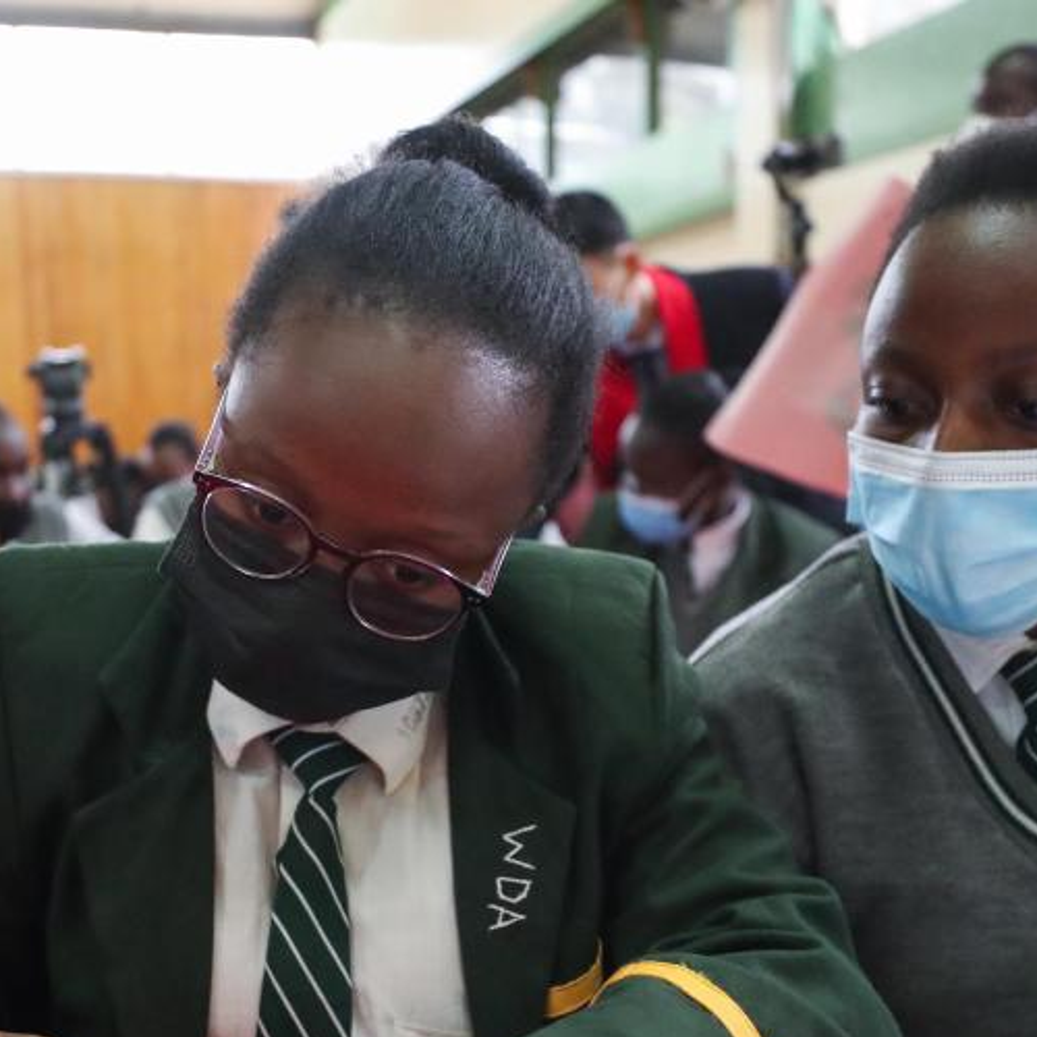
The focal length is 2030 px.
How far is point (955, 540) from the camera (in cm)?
101.2
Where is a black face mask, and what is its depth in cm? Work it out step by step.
Pixel: (295, 639)
Opposite edges: (164, 573), (442, 687)
Span in pixels = √((442 - 164)² + (687 - 573)²) = 300 px
Real span ≈ 12.7 cm
Depth = focal length · real span / span in pixels = 2030 · 12.7 / 300 = 85.9 cm
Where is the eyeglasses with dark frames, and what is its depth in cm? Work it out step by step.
Pixel: (363, 575)
Opposite edges: (198, 502), (478, 606)
Span in pixels = √((478 - 198)² + (606 - 502)²) = 299 px
Real span ≈ 12.5 cm
Depth = focal length · real span / span in pixels = 2030 · 12.5 / 299 = 84.9 cm
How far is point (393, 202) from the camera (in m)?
0.879
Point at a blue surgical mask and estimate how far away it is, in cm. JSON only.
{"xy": [994, 525], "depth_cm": 100.8}
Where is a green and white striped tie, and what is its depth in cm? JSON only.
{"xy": [310, 936], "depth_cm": 87.1}
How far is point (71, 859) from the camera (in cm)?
89.7
